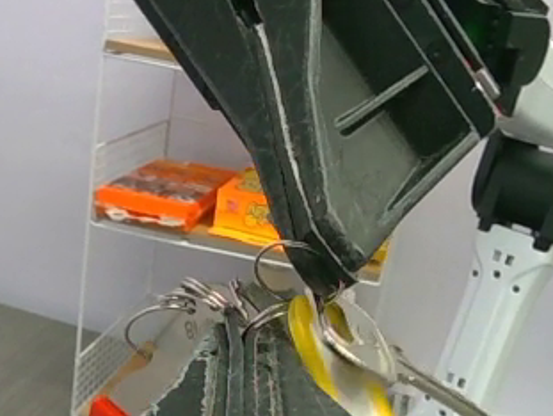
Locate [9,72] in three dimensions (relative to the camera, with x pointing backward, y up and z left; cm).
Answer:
(-93.5, 18.1, 35.6)

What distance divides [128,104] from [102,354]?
0.30 meters

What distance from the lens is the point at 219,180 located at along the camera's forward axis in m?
0.77

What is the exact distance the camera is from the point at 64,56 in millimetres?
908

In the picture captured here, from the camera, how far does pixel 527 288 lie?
0.54 m

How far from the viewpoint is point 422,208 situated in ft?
2.74

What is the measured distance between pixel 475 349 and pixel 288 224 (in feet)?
1.49

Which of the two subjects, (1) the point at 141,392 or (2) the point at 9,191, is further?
(2) the point at 9,191

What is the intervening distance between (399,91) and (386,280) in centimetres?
70.5

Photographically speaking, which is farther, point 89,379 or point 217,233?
point 89,379

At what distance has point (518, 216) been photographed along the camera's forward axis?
1.757 ft

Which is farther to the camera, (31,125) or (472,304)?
(31,125)

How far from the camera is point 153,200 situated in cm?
68.0

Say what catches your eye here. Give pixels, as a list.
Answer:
- flat key blade (450, 399)

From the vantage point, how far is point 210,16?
181 millimetres

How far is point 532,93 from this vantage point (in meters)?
0.42

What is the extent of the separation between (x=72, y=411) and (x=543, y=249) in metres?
0.54

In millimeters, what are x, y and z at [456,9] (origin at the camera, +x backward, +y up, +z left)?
(-294, 81, -74)
